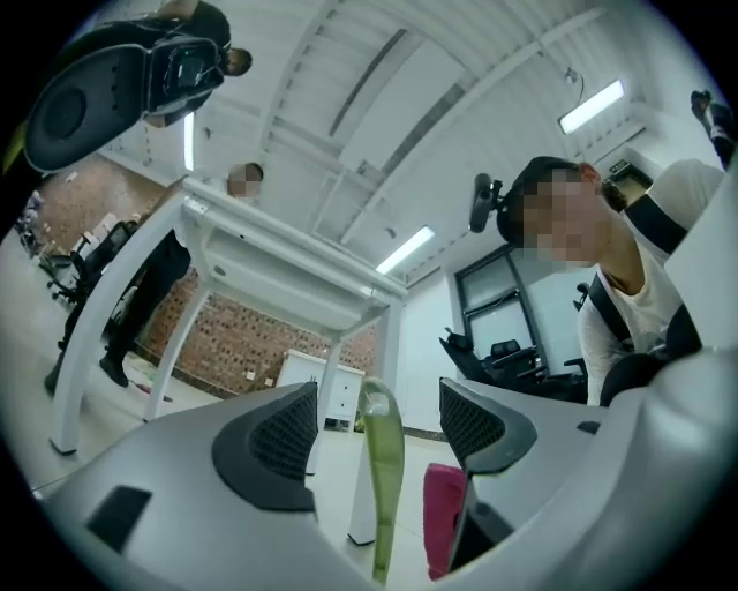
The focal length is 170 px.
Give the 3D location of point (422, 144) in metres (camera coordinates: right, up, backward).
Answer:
(0.529, 1.726, -1.577)

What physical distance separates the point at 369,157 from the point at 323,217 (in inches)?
53.74

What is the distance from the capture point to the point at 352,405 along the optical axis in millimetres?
1913

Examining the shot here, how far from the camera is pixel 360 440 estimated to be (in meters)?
1.493

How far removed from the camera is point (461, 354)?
1260 millimetres

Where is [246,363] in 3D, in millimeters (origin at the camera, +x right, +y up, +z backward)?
(-1616, -831, -1799)

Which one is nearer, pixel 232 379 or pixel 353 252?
pixel 232 379

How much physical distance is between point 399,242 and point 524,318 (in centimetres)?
223.2

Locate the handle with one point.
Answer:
[379, 462]

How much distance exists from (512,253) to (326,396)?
2.994 m

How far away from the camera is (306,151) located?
1.848m

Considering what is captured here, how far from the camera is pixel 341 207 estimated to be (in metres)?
2.521

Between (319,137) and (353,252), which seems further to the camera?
(353,252)

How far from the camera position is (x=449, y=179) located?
1962mm

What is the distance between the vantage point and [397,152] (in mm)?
1796

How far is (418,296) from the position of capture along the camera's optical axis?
3.319 meters

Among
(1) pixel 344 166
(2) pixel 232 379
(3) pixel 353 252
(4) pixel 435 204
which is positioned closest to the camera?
(2) pixel 232 379

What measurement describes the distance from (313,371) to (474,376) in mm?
1648
